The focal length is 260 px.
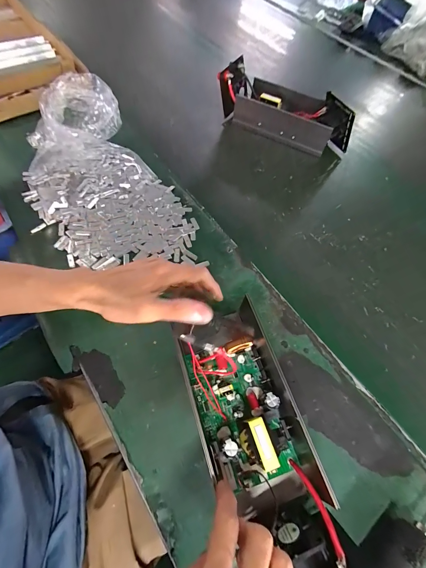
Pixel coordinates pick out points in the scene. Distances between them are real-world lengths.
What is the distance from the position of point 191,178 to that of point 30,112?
0.387 meters

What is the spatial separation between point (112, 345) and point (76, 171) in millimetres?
332

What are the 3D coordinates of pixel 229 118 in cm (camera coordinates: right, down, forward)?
(3.8, -38.3, 60.0)

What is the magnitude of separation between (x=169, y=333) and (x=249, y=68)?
824 millimetres

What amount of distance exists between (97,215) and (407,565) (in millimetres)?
561

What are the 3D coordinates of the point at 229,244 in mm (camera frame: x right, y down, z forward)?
(28, -65, 430)

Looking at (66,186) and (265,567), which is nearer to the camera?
(265,567)

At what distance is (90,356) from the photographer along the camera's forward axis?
34.1 cm

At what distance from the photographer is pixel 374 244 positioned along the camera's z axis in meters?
0.452

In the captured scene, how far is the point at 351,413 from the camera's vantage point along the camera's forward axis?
0.319 metres

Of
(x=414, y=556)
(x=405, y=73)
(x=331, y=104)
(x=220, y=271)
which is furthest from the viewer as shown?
(x=405, y=73)

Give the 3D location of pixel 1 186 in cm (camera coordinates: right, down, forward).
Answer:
(-38.4, -17.7, 47.1)

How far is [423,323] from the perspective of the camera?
38.6cm

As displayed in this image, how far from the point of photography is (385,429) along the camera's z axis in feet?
1.029

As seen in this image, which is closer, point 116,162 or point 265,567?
point 265,567

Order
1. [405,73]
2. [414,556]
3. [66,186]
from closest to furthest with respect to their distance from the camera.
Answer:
[414,556] < [66,186] < [405,73]

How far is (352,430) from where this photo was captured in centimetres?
31.2

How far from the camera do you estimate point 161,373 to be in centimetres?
33.4

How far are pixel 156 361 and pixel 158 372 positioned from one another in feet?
0.046

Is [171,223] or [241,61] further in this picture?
[241,61]

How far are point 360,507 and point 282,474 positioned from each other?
0.282ft

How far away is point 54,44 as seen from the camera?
60.7 cm

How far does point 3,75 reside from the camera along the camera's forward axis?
532 millimetres
